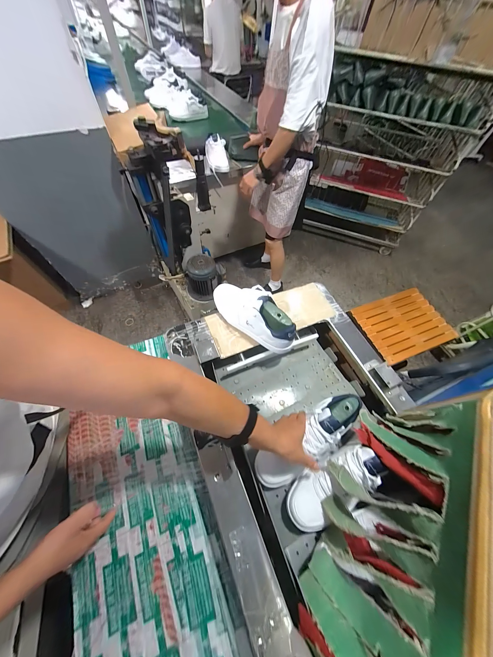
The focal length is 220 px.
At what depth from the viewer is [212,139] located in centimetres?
121.6

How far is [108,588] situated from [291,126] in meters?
1.482

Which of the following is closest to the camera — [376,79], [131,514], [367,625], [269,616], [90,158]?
[367,625]

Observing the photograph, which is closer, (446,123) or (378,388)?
(378,388)

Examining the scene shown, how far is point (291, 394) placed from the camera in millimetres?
665

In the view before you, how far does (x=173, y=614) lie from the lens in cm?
44.6

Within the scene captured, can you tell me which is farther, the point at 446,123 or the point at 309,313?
the point at 446,123

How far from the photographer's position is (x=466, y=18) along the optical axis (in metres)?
1.118

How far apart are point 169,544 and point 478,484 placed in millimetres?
605

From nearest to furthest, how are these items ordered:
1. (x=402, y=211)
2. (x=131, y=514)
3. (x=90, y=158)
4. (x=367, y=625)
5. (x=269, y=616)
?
(x=367, y=625) < (x=269, y=616) < (x=131, y=514) < (x=90, y=158) < (x=402, y=211)

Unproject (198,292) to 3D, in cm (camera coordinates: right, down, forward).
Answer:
(-30.6, -22.9, 138.8)

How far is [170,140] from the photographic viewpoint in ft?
2.623

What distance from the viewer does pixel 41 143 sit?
0.954 metres

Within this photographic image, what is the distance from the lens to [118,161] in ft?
3.466

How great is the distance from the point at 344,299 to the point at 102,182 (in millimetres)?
1758

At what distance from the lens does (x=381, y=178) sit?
1.814 metres

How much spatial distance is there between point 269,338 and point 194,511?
46.7 centimetres

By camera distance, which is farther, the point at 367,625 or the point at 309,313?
the point at 309,313

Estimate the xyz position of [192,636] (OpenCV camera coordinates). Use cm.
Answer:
(-10.8, 61.2, 43.2)

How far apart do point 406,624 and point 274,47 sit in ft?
5.270

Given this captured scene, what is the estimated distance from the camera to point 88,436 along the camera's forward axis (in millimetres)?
593

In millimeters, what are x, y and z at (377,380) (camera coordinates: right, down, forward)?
(379, 150, 629)

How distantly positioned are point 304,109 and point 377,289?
1398 mm
